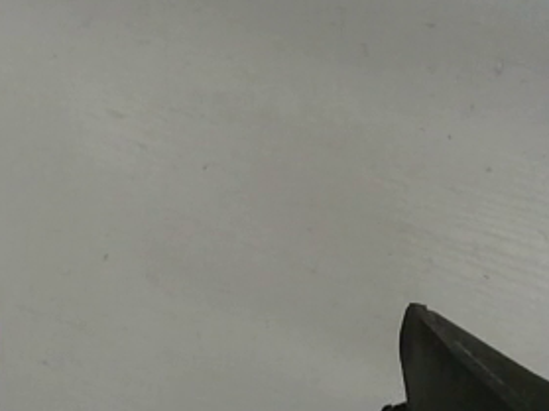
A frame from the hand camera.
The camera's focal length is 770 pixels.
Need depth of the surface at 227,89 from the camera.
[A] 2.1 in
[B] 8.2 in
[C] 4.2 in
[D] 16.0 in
[D] 16.0 in
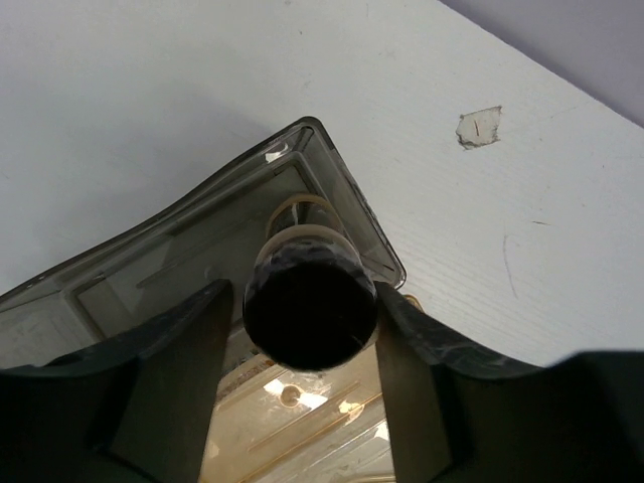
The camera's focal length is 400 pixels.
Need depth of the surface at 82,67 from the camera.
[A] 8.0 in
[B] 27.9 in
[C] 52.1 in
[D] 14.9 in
[A] 8.0 in
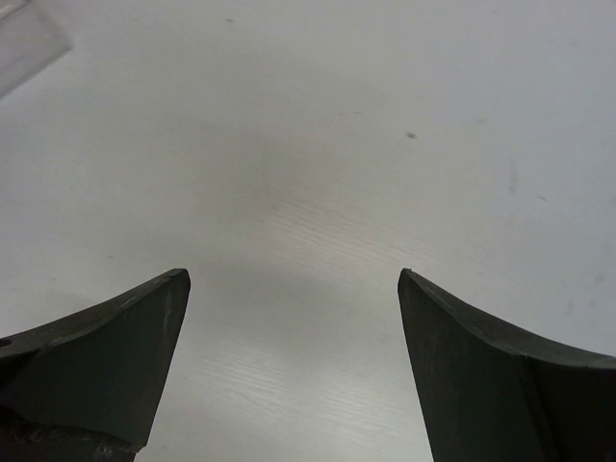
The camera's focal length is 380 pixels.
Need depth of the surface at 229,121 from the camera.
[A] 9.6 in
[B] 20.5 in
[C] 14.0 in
[C] 14.0 in
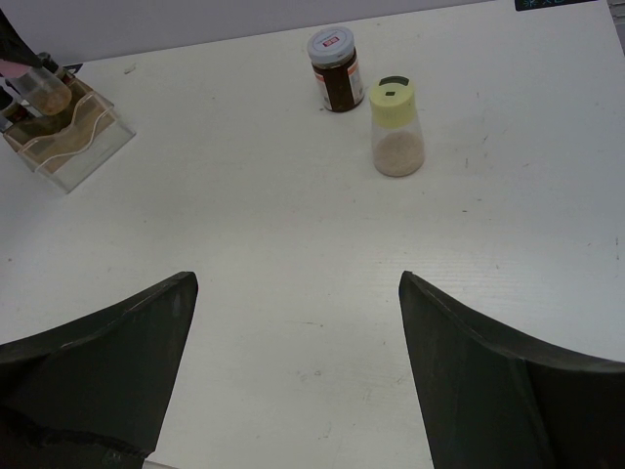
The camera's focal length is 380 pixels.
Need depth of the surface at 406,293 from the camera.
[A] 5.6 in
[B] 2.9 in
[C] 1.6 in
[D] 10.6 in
[A] 5.6 in
